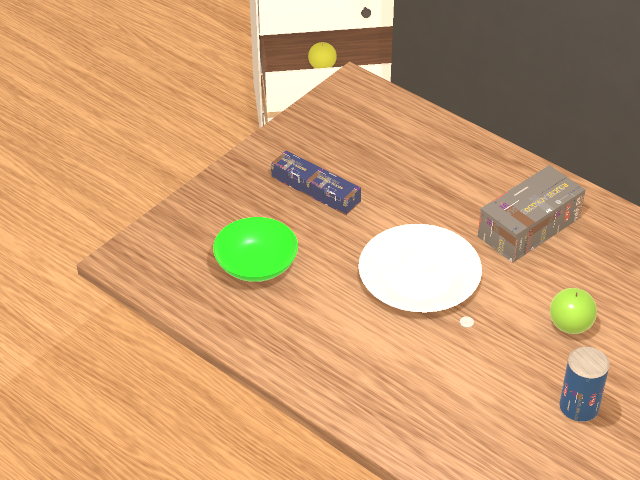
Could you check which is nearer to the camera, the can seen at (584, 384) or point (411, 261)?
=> The can seen at (584, 384).
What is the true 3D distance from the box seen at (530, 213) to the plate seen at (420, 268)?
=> 0.23 m.
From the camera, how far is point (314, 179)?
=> 2.59 m.
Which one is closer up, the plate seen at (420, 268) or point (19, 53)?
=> The plate seen at (420, 268).
